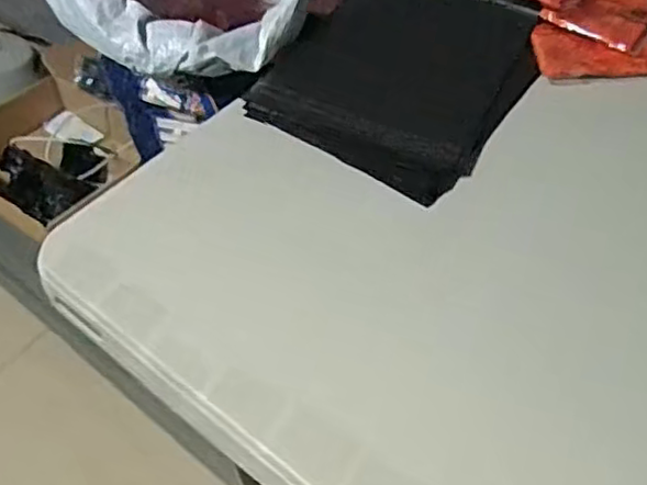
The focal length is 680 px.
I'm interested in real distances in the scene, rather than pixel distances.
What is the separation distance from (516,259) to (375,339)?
0.133 meters

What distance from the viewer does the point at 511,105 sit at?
60.8cm

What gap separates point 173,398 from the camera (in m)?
0.457

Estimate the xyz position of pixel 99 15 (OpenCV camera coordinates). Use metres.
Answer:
(-0.203, -0.210, 0.648)

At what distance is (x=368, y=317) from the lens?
1.742 feet

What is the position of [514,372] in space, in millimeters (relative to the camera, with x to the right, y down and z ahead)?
(148, 100, 517)

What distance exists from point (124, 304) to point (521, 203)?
317 millimetres

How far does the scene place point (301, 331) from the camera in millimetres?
517

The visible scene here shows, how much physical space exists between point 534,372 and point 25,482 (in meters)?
1.034

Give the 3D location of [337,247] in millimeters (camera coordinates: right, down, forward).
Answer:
(14, 3, 550)

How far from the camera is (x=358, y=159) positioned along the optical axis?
578 millimetres

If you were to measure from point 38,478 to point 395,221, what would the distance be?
97.4 cm

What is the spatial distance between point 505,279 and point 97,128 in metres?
0.819

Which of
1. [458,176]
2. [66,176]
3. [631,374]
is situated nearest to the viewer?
[631,374]

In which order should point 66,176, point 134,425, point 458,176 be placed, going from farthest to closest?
point 134,425, point 66,176, point 458,176

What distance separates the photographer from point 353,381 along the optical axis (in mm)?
506

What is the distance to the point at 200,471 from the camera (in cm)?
118.7

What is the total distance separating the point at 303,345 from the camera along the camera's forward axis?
1.674 ft

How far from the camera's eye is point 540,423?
19.65 inches

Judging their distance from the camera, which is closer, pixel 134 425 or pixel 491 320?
pixel 491 320

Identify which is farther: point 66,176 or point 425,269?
point 66,176

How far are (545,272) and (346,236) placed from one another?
0.536 feet

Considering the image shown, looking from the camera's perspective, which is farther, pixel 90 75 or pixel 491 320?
pixel 90 75
